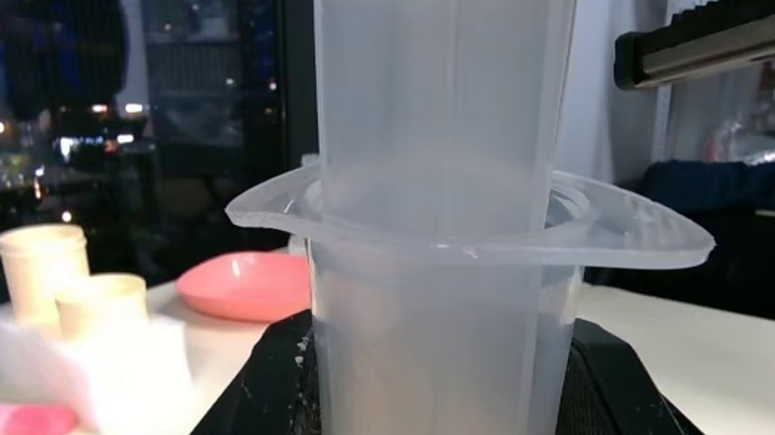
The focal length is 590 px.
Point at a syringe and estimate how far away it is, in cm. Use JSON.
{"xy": [435, 369], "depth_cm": 7.2}
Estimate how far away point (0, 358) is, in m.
0.46
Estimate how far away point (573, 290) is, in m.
0.07
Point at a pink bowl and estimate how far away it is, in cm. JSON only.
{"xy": [246, 283], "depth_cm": 66.2}
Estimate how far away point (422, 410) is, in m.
0.07
